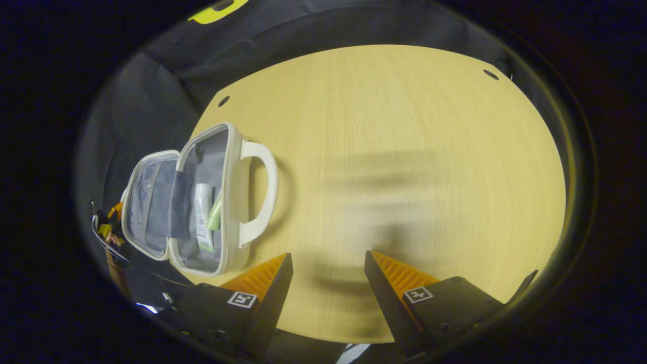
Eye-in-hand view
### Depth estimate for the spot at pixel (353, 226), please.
Around 19.2 cm.

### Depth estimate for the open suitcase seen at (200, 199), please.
Around 25.2 cm.

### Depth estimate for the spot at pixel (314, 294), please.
Around 17.5 cm.

